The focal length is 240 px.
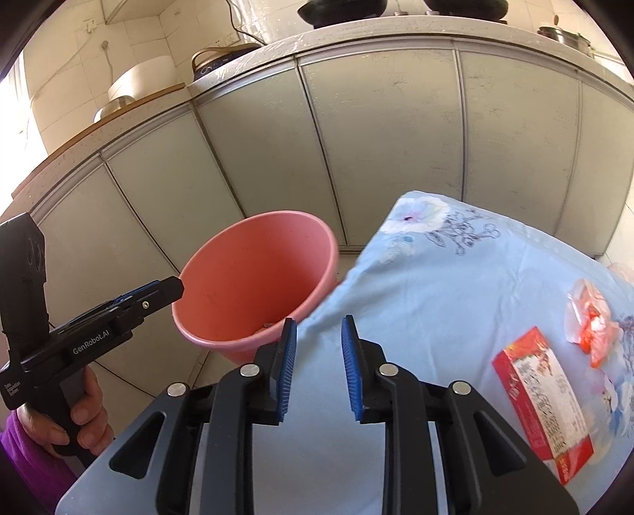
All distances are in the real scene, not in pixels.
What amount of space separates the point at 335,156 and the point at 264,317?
1.566ft

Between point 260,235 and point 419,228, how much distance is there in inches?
9.50

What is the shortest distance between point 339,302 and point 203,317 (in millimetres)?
212

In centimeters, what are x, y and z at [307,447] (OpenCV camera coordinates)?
(-0.7, 13.7, 14.1)

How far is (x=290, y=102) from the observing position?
1.838 ft

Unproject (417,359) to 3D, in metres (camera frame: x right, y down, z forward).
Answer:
(0.078, 0.078, 0.171)

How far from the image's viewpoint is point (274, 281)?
1.405 ft

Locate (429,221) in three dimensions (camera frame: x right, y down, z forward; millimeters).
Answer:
(128, -46, 256)

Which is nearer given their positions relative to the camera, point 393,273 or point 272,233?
point 393,273

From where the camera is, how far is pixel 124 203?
0.455 metres

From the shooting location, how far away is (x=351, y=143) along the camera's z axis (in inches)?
24.01

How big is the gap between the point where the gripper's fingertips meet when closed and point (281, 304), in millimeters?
345

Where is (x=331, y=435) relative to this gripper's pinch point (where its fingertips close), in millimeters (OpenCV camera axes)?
(9, 90, 16)

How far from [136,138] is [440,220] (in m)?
0.709

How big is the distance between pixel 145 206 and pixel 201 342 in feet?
1.662

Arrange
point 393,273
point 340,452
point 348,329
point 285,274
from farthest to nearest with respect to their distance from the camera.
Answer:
point 285,274 → point 393,273 → point 340,452 → point 348,329

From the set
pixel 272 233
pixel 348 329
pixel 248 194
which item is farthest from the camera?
pixel 248 194

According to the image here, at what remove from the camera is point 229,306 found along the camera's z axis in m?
0.381

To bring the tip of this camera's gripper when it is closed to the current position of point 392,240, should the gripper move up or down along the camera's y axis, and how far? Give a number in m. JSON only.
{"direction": "up", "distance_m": 0.059}

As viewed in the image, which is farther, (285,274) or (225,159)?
(225,159)

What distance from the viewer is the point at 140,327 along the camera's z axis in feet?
1.664

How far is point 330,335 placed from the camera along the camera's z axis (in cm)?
20.4

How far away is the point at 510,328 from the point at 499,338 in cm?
1.6

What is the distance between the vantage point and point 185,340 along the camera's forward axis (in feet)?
2.149

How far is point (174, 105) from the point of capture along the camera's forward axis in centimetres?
53.1

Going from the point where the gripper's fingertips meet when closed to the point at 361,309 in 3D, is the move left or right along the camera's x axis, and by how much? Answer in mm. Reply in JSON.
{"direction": "right", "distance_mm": 39}

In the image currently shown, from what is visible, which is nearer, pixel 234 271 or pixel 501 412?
pixel 501 412
